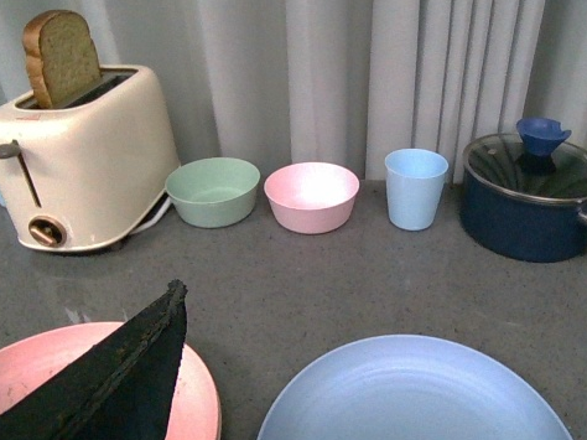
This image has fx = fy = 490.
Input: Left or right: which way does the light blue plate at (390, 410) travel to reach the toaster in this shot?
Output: left
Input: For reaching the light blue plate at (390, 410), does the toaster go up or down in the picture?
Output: down
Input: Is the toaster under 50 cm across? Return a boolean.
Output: True
